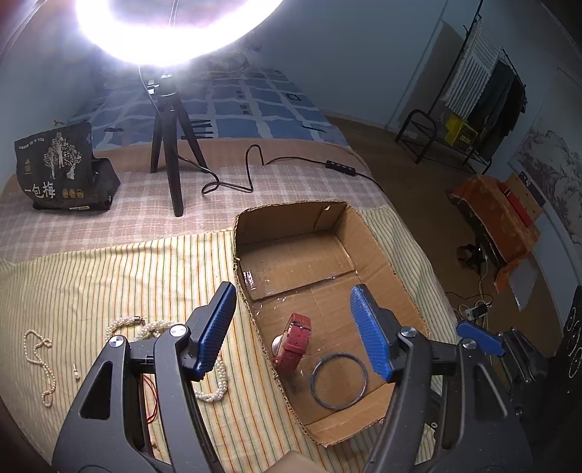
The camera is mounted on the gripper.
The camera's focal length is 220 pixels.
The open cardboard box @ (x=378, y=251) is at a depth of 27.5 cm.
The black tripod @ (x=171, y=146) is at a depth of 26.3 cm.
The red-strap watch @ (x=293, y=346) is at a depth of 17.9 cm.
